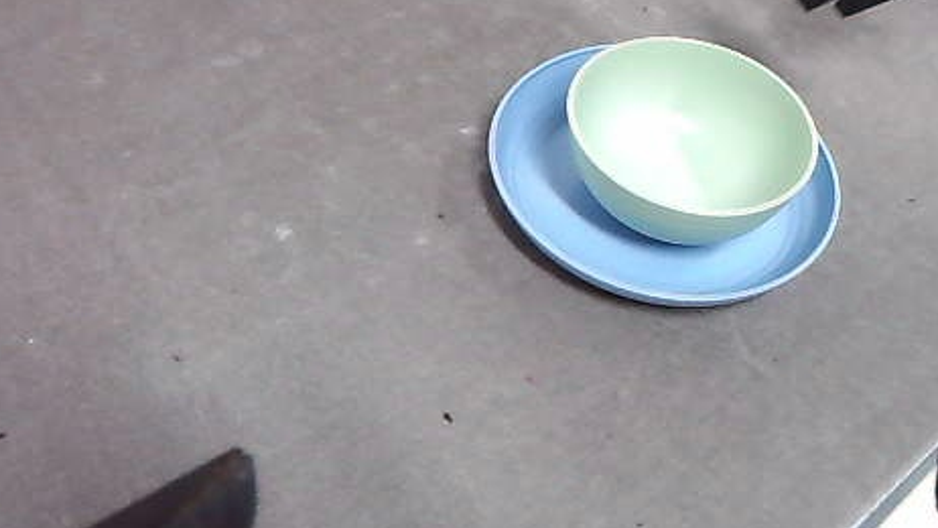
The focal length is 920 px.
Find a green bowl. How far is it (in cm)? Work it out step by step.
Position in the image: (695, 141)
Opposite edges: (575, 158), (809, 117)
Span in the image = sqrt((809 - 575)**2 + (158 - 117)**2) = 238 px
Real span ~ 13.3 cm
Distance from the camera = focal length * real span / span in the image = 920 * 13.3 / 238 = 51.4 cm
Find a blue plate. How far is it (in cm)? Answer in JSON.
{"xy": [551, 202], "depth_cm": 50.6}
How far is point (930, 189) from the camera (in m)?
0.574
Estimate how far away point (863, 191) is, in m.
0.565
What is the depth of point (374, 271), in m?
0.464
